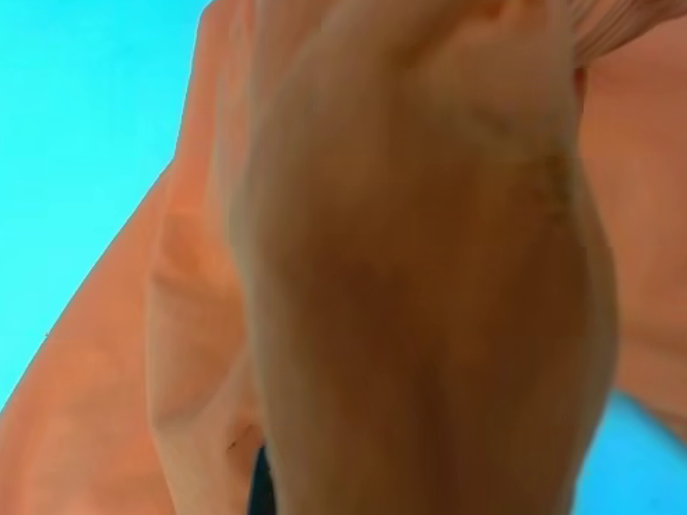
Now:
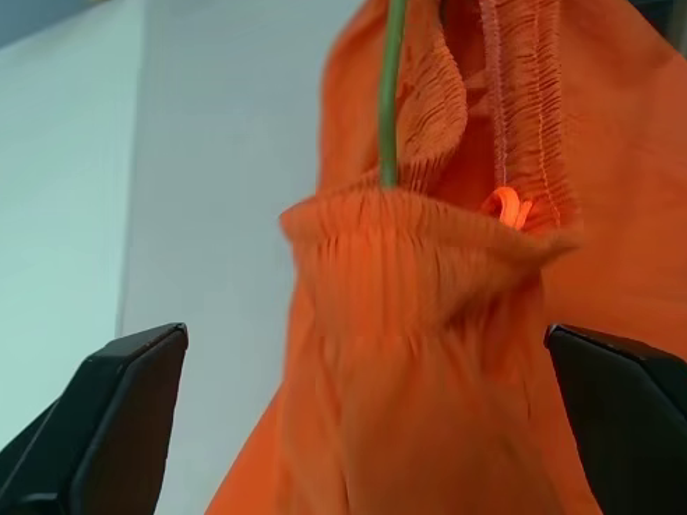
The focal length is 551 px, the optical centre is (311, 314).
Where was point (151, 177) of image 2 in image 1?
out of view
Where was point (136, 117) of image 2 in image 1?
out of view
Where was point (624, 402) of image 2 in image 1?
on the gripper
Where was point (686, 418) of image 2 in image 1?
on the gripper
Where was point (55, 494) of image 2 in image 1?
on the gripper
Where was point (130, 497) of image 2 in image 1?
on the gripper
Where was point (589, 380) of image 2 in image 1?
on the gripper
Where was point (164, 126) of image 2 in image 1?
out of view
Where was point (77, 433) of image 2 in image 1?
on the gripper
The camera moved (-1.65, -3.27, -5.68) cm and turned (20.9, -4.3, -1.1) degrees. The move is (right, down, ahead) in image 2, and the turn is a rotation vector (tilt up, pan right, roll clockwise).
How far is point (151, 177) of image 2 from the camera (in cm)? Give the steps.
In image 1: out of view, so can't triangulate
Estimated depth ≈ 42.5 cm
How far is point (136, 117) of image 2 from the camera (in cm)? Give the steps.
In image 1: out of view, so can't triangulate
Estimated depth ≈ 48.1 cm
